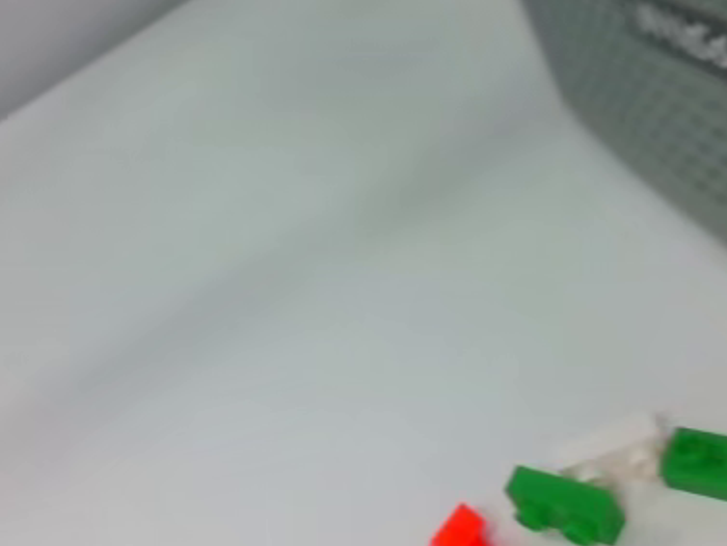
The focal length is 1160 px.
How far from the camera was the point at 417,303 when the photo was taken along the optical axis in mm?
445

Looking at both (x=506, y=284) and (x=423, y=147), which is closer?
(x=506, y=284)

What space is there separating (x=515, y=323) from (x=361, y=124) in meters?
0.17

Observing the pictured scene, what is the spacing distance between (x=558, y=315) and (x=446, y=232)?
0.241 ft

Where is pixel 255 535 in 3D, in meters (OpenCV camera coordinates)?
(-0.037, 0.089, 0.400)

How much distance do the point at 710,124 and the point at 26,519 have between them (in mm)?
296

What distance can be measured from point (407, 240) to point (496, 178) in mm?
44

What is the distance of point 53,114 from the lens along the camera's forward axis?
27.92 inches

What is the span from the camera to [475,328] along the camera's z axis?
0.42m

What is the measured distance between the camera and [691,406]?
36.0 cm

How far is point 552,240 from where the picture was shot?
43.7 centimetres

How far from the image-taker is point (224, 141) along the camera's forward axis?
59.4 centimetres

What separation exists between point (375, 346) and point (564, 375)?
0.08 metres

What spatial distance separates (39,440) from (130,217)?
13.6 centimetres

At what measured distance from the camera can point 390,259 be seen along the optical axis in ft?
1.54

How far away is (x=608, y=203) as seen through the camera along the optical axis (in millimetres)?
437

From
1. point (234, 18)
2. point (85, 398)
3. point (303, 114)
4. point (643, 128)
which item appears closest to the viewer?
point (643, 128)

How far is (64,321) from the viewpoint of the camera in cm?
54.3

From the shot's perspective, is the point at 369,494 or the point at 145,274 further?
the point at 145,274

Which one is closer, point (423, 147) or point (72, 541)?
point (72, 541)

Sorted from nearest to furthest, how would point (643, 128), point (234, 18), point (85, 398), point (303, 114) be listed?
point (643, 128), point (85, 398), point (303, 114), point (234, 18)

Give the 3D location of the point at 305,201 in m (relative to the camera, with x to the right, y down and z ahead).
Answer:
(-0.026, -0.032, 0.524)

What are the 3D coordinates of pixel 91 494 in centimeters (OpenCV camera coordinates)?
(-10.4, 8.5, 45.2)
